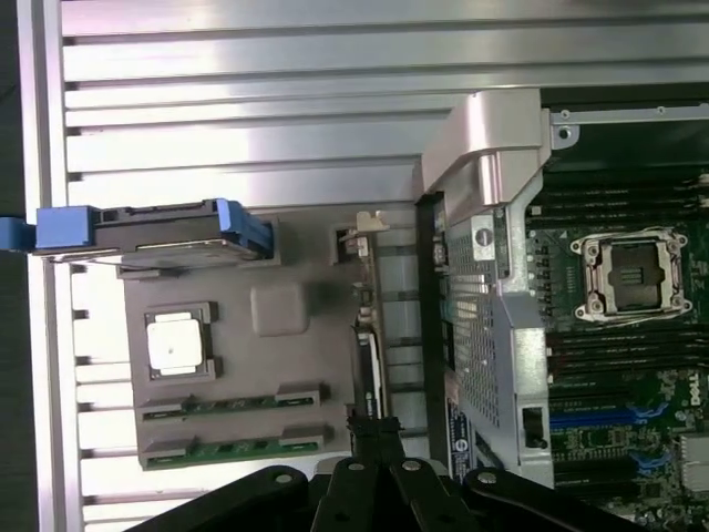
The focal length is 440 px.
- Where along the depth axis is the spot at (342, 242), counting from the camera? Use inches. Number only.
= 13.4
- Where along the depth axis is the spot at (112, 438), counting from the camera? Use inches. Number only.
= 14.6
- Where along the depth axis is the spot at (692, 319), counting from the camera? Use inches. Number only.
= 14.5
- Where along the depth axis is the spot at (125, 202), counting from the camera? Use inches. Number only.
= 14.8
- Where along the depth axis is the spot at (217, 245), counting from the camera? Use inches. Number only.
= 9.4
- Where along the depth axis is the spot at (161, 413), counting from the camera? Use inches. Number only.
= 13.6
